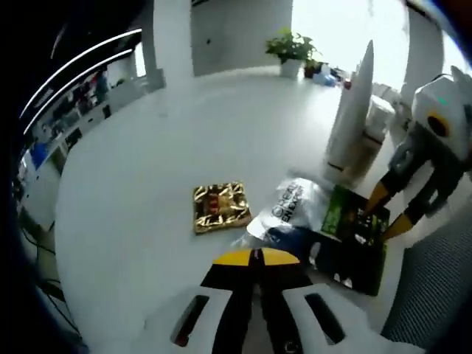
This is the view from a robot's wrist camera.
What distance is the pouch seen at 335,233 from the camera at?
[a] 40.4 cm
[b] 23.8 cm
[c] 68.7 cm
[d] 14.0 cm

d

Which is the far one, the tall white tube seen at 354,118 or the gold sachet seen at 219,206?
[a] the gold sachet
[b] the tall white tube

a

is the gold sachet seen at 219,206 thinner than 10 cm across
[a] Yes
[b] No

a

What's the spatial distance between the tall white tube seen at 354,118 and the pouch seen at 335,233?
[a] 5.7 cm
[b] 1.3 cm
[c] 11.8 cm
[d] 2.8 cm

c

